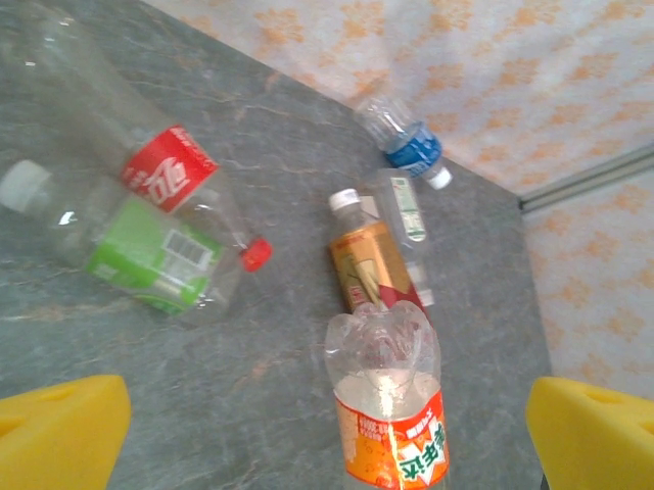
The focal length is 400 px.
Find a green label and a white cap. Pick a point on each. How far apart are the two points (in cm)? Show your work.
Green label: at (148, 254), depth ≈ 26.5 cm
White cap: at (21, 183), depth ≈ 24.4 cm
Offset across the image ≈ 8.2 cm
Depth offset = 26.5 - 24.4 = 2.1 cm
Total distance = sqrt(offset across the image^2 + depth offset^2) = sqrt(8.2^2 + 2.1^2) = 8.5 cm
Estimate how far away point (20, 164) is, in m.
0.249
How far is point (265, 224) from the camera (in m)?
0.400
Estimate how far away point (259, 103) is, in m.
0.443
